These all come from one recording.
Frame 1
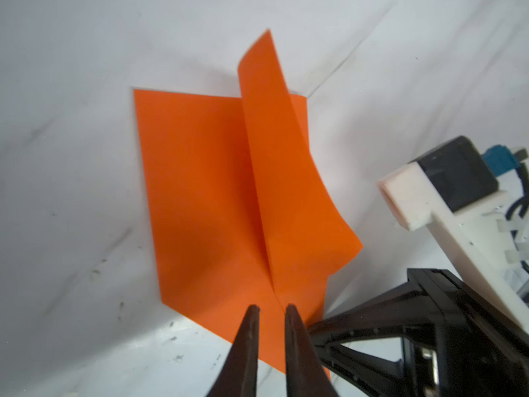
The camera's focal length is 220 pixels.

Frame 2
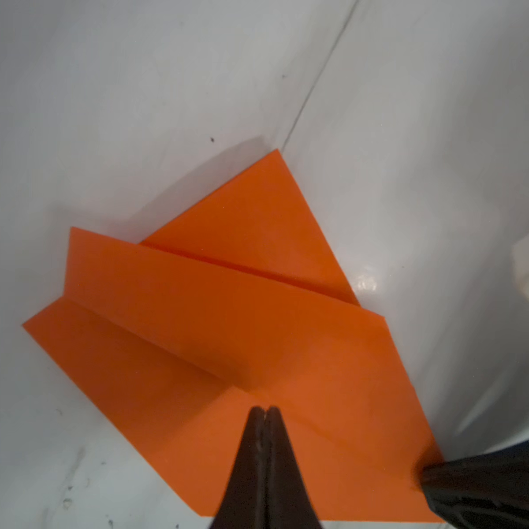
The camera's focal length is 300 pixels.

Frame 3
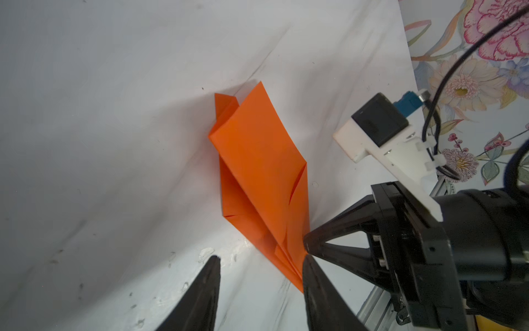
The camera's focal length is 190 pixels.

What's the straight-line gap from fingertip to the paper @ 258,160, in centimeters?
About 8.7 cm.

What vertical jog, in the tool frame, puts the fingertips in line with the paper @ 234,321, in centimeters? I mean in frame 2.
2.1 cm up.

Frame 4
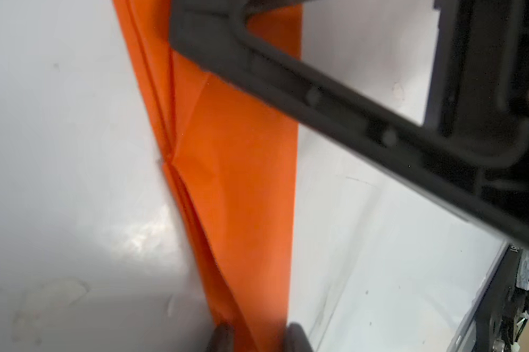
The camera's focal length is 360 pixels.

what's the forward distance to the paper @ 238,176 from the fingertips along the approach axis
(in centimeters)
About 1.8 cm.

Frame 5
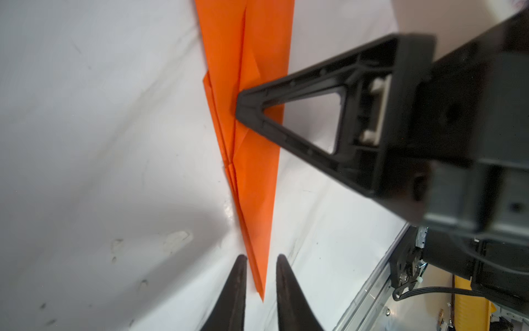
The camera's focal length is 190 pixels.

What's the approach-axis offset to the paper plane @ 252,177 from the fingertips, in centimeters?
About 4.0 cm.

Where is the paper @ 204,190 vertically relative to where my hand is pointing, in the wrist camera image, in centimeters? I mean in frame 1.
3.3 cm up.

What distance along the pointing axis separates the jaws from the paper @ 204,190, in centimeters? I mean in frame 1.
About 4.9 cm.

